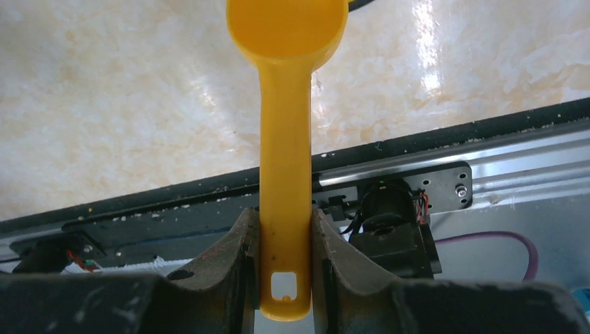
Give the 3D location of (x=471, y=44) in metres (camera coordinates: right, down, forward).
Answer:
(0.160, -0.113, 0.270)

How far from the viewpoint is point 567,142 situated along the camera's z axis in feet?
1.04

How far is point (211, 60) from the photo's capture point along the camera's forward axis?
309 millimetres

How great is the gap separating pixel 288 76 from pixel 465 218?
36.3 centimetres

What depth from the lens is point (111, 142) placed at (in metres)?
0.40

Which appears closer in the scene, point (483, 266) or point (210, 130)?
point (210, 130)

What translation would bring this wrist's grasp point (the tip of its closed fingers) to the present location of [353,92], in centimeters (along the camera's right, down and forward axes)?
(6.5, -10.0, 16.3)

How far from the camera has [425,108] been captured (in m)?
0.31

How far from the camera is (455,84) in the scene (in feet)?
0.96

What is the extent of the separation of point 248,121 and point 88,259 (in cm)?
47.3

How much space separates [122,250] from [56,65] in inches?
13.42

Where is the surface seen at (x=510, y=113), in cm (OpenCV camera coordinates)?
(22.0, -5.7, 30.4)

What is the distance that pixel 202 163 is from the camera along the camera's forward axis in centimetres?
39.8

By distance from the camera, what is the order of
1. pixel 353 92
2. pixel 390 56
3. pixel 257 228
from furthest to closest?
pixel 353 92 > pixel 390 56 > pixel 257 228

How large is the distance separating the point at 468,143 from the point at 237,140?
27.3 cm

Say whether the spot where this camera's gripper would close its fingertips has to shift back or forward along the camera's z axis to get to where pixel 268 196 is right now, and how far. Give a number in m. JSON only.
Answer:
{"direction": "back", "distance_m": 0.024}

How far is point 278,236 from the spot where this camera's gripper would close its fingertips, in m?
0.03

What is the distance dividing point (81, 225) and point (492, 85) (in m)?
0.64

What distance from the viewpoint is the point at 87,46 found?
31.7cm

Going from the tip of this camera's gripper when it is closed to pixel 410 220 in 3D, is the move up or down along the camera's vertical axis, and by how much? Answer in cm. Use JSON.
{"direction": "down", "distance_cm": 3.1}

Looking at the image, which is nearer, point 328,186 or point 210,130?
point 210,130

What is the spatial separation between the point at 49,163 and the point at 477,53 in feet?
1.84

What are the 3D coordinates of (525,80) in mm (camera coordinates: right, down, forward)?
(219, -84, 283)

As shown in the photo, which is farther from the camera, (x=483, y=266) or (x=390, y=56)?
(x=483, y=266)

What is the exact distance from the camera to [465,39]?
268mm

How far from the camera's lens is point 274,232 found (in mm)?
122

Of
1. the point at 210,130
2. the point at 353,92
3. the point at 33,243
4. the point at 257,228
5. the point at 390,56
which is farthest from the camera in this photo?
the point at 33,243
